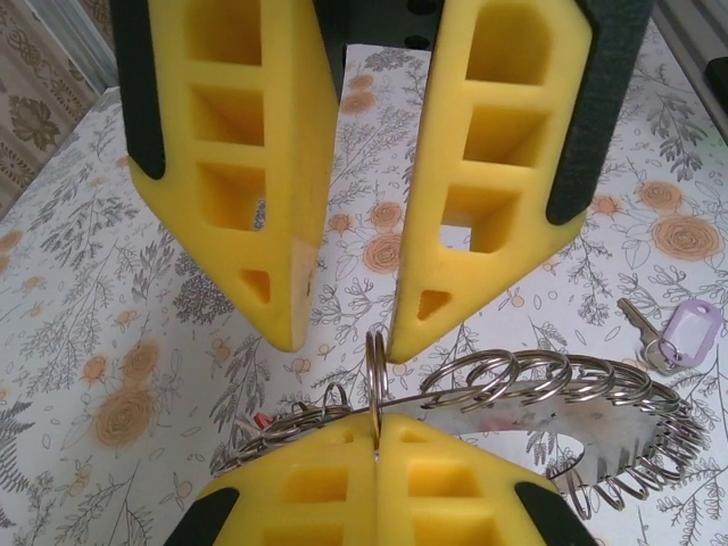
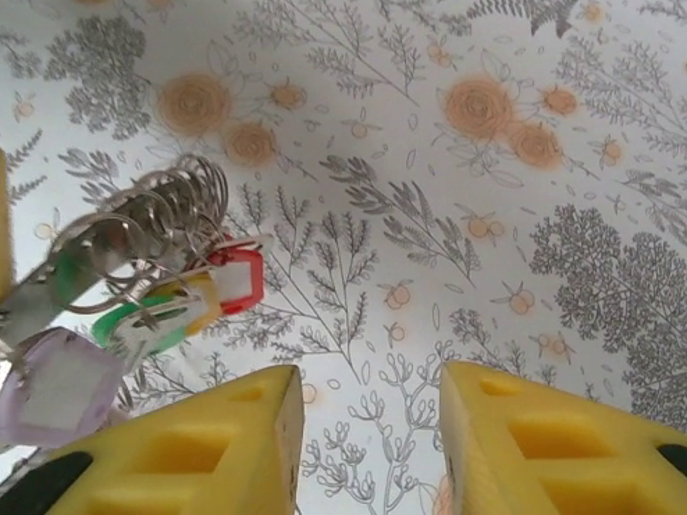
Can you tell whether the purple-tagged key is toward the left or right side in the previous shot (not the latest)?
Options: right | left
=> right
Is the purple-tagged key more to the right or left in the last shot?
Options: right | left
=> left
